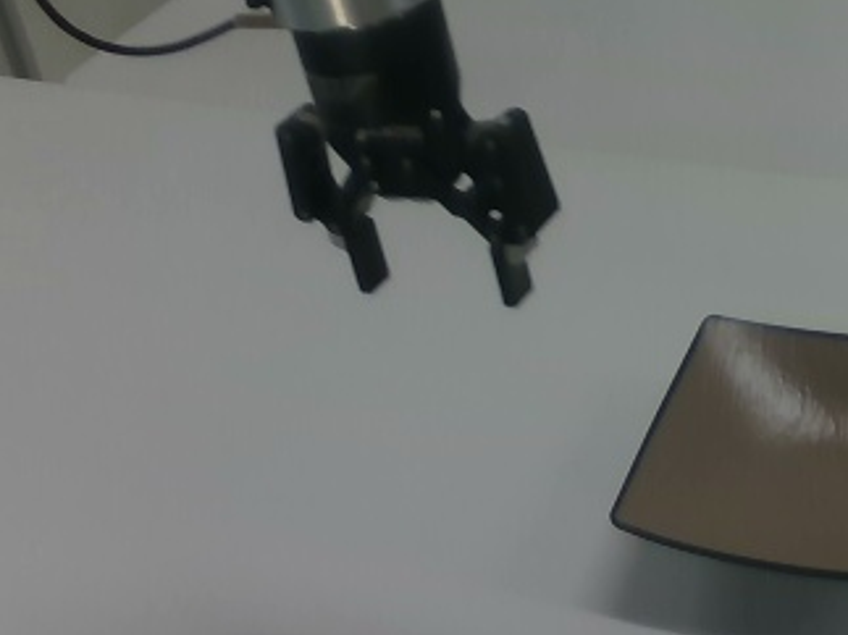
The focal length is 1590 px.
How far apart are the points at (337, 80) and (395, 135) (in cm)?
5.0
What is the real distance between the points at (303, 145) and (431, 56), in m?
0.11
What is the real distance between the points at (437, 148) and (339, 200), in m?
0.07
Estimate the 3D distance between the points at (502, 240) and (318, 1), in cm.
15.2
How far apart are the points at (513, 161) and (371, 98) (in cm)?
7.4
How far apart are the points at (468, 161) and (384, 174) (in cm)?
4.3
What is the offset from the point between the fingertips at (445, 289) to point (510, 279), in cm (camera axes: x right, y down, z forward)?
3.6, -0.7, -3.7
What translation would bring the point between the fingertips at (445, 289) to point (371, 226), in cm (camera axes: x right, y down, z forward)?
-4.1, -3.4, 1.2
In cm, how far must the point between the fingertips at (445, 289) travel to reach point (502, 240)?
6.9
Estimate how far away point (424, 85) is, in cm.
76.2
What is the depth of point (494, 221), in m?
0.79
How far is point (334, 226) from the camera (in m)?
0.84
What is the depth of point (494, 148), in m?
0.77
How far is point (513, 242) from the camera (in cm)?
79.9
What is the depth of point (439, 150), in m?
0.78
